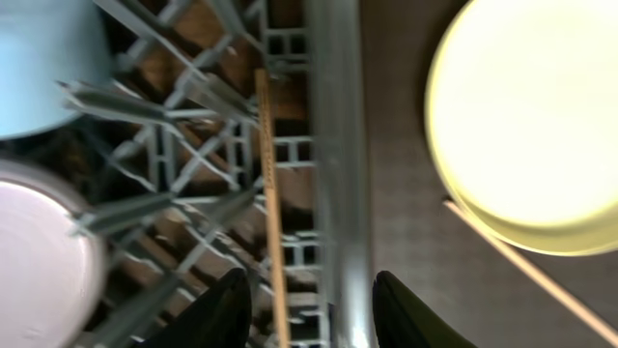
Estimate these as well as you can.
| the yellow plate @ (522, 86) left-right offset relative to the gripper (cm; use signs: + is right) | 14.3 |
| the yellow plate axial distance ahead of gripper (cm) | 14.5 |
